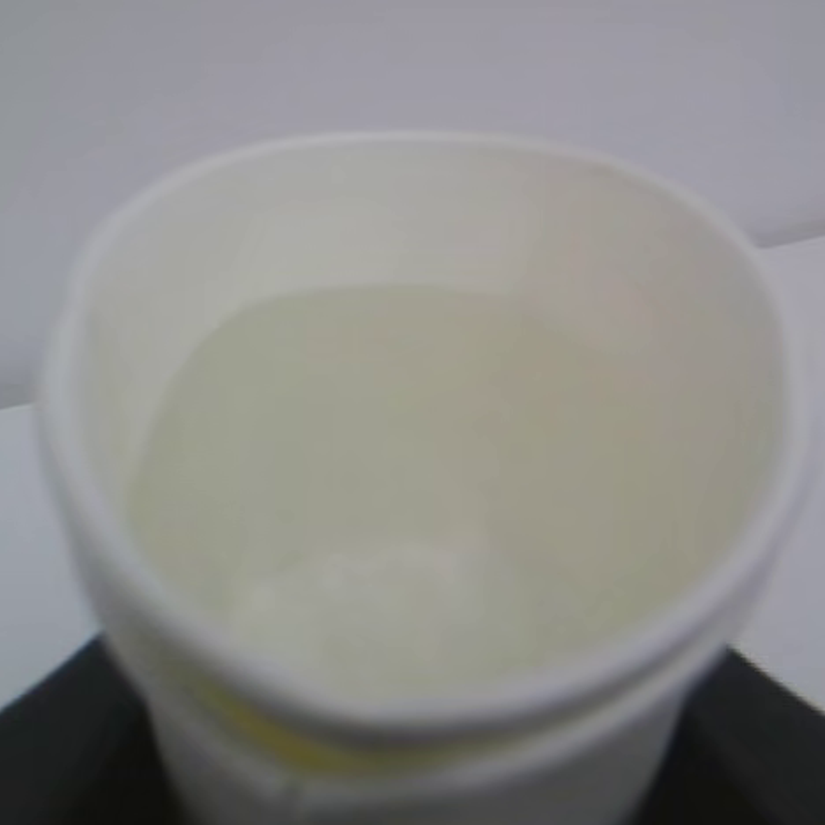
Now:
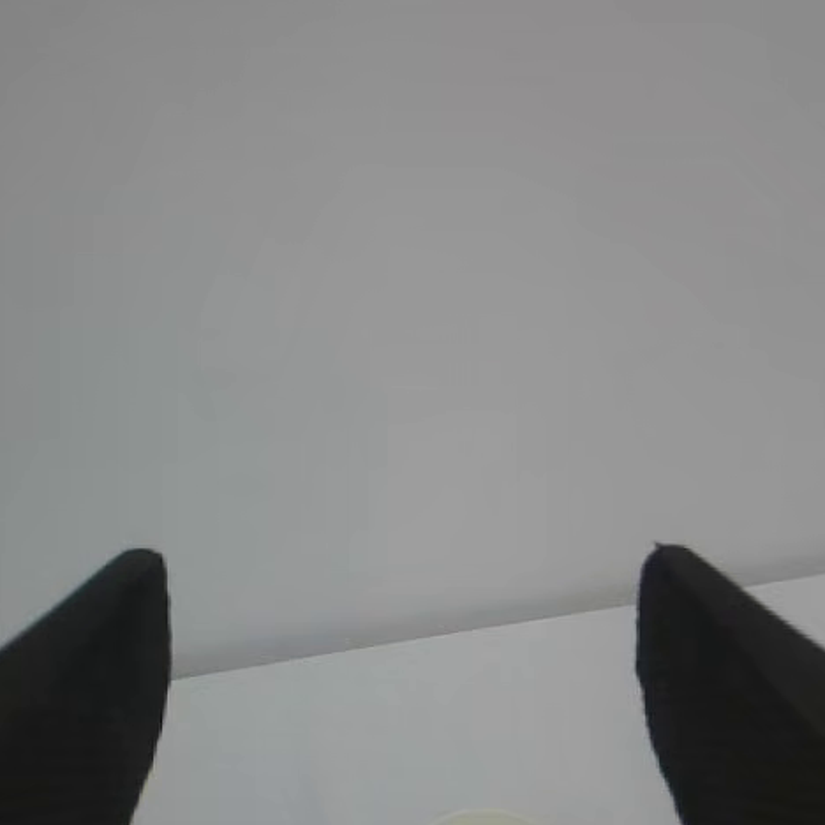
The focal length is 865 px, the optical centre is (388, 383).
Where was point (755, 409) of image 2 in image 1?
[490, 20]
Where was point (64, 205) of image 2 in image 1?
out of view
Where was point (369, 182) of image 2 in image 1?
out of view
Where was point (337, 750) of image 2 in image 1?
out of view
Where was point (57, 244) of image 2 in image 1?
out of view
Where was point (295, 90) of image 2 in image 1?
out of view
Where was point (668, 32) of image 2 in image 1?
out of view
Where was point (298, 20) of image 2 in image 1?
out of view
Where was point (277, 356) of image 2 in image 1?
out of view
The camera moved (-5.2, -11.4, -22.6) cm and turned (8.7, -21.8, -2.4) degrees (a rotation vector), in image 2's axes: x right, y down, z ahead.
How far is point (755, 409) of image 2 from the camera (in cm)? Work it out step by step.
Same point in image 1: (490, 20)
Lens distortion: small
Without the rotation = (490, 20) rotated by (-8.7, 21.8, 2.4) degrees = (857, 144)
Disparity in y = 144 - 409 = -265 px
Pixels from centre = 144 - 383 = -239 px
Depth = (focal length * move down - pixels from centre * move ahead) / disparity = (865 * (-11.4) - (-239) * (-22.6)) / (-265) = (-9861 - 5401.4) / (-265) = -15262.4 / (-265) = 57.6 cm
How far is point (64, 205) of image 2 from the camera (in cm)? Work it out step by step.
Same point in image 1: out of view, so can't triangulate
Depth: about 45.4 cm
